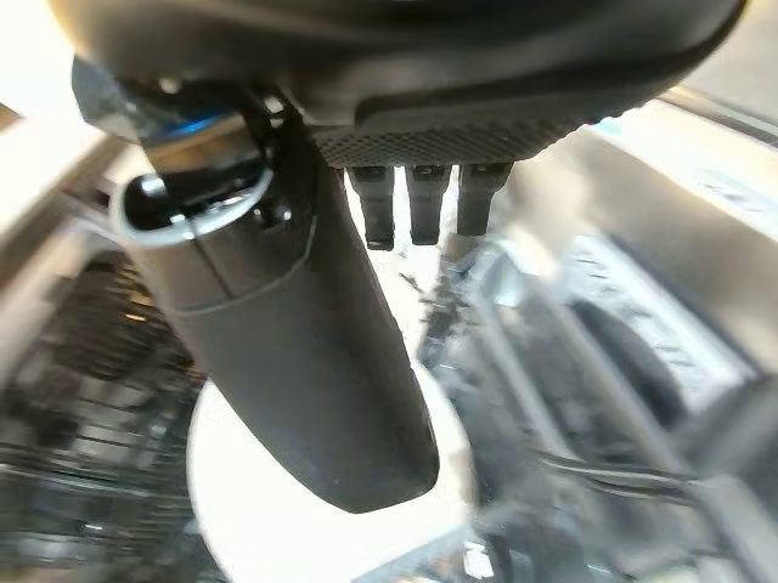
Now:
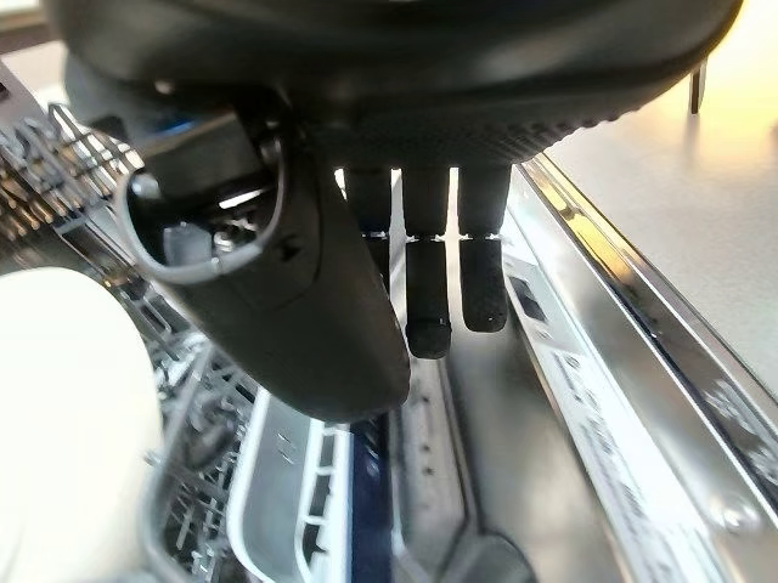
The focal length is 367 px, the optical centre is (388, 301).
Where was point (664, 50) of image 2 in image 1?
on the gripper
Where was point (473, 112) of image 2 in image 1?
on the gripper
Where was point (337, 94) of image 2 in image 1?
on the gripper
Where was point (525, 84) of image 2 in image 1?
on the gripper
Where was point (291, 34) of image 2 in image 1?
on the gripper
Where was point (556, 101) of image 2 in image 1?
on the gripper
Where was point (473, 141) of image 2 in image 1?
on the gripper
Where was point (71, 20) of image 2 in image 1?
on the gripper
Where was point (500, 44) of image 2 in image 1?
on the gripper
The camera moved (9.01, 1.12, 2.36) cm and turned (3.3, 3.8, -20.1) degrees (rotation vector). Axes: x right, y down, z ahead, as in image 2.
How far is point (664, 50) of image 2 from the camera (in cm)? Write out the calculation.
In image 1: it moves with the camera, so can't triangulate
Estimated depth ≈ 4.6 cm
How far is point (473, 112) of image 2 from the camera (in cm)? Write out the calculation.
In image 1: it moves with the camera, so can't triangulate
Estimated depth ≈ 5.5 cm
